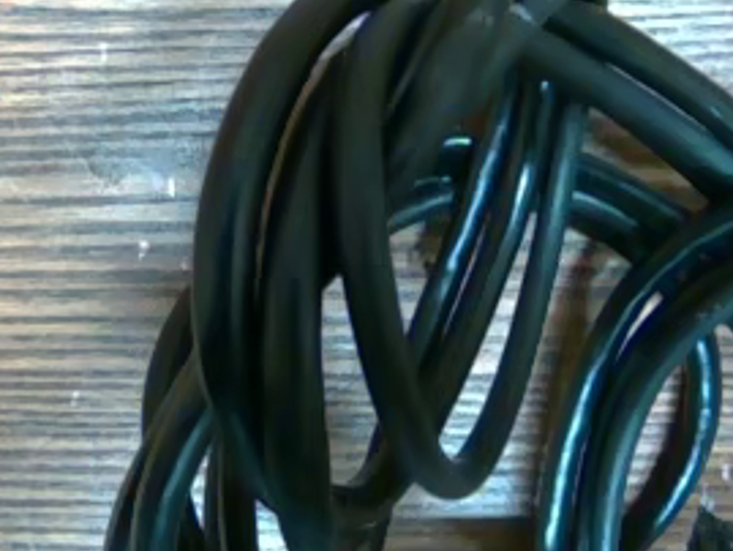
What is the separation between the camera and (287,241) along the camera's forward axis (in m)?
0.072

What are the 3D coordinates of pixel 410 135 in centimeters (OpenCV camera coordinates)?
(0.4, -1.2, 7.6)

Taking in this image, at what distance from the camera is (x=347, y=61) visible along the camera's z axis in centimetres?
7.4

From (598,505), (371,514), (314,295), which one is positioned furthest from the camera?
(598,505)

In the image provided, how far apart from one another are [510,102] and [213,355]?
0.063m

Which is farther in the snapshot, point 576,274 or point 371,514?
point 576,274

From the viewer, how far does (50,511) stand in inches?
5.75

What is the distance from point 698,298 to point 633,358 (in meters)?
0.013

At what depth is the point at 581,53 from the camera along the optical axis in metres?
0.107

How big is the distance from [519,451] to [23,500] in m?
0.083

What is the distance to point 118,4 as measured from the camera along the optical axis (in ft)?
0.427

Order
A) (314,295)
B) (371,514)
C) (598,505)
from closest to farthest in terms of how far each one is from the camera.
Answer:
(314,295), (371,514), (598,505)

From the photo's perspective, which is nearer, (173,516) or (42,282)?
(173,516)

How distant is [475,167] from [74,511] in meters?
0.087

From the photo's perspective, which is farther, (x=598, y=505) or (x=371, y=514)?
(x=598, y=505)

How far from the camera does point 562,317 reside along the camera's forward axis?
0.143 m

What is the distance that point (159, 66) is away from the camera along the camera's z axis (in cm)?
13.2

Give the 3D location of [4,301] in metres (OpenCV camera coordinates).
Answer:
(-0.059, 0.004, 0.139)

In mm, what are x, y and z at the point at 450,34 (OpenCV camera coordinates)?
(7, -21, 76)

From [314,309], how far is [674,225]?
2.92 inches

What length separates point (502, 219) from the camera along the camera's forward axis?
4.79 inches

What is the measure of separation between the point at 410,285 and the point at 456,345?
0.024 metres

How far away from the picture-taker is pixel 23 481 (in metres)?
0.145
